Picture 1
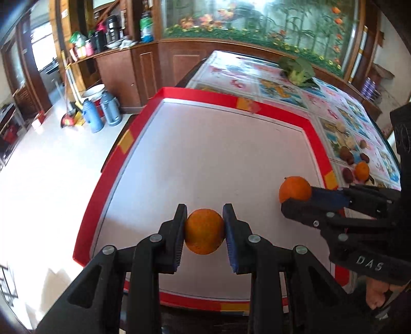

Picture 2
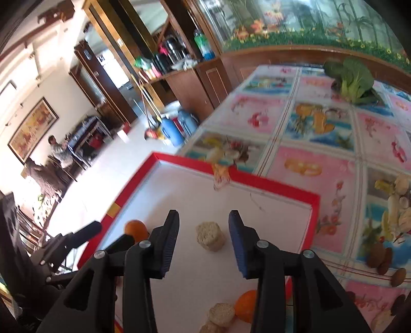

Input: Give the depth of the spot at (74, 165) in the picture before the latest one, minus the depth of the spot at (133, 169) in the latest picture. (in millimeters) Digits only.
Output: -793
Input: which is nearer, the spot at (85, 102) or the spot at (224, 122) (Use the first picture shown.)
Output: spot at (224, 122)
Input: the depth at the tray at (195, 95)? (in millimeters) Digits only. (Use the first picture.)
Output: 230
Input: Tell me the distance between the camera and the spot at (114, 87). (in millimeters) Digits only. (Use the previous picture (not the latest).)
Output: 1194
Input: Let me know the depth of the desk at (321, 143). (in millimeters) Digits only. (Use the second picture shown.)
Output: 183
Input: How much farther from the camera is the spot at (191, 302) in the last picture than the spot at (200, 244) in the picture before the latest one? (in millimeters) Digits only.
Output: 32
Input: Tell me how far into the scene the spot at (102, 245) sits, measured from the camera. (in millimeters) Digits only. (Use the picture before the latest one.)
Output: 111
